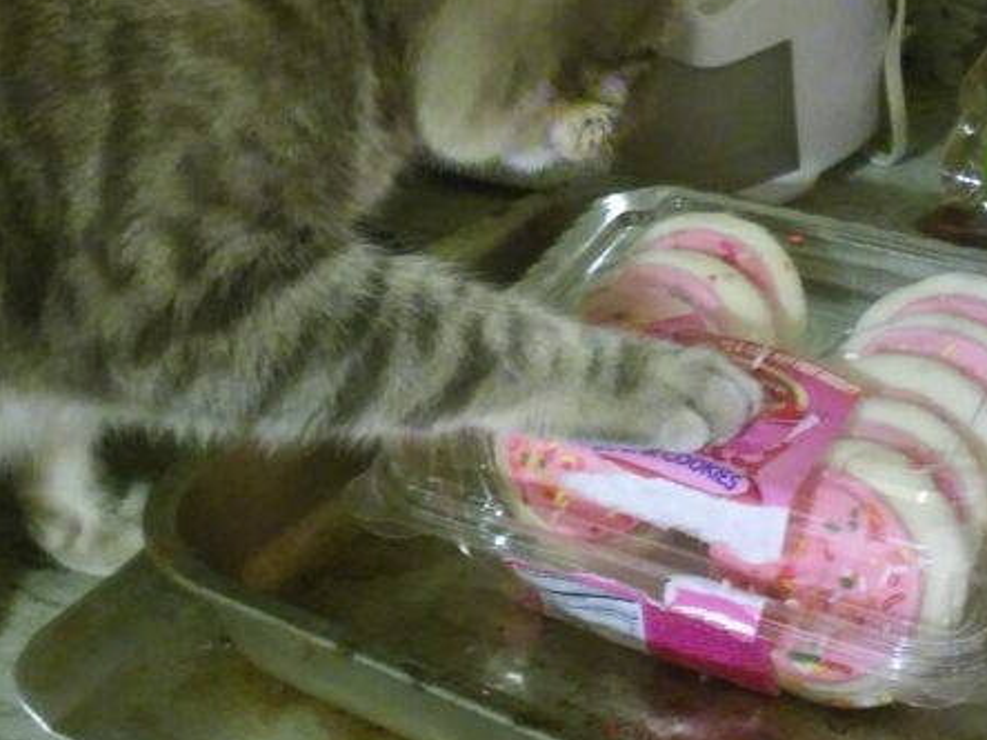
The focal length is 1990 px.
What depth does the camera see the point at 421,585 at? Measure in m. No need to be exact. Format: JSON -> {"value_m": 0.60}
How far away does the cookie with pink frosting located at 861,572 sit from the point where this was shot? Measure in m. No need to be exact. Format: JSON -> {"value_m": 0.52}
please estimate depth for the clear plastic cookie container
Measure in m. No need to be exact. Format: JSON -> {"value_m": 0.53}
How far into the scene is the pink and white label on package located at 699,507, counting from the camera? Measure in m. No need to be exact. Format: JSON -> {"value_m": 0.54}
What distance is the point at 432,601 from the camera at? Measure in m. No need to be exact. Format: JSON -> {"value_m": 0.60}
